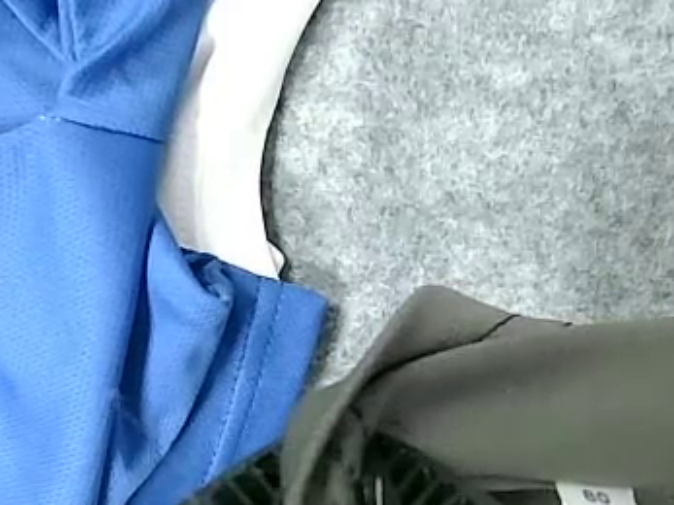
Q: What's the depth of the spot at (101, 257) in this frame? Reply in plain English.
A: The estimated depth of the spot at (101, 257) from the camera is 19.6cm.
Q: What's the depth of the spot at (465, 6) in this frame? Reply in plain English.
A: The estimated depth of the spot at (465, 6) from the camera is 22.8cm.
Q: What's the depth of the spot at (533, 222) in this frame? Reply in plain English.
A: The estimated depth of the spot at (533, 222) from the camera is 23.1cm.
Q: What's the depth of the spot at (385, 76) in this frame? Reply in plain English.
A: The estimated depth of the spot at (385, 76) from the camera is 23.1cm.
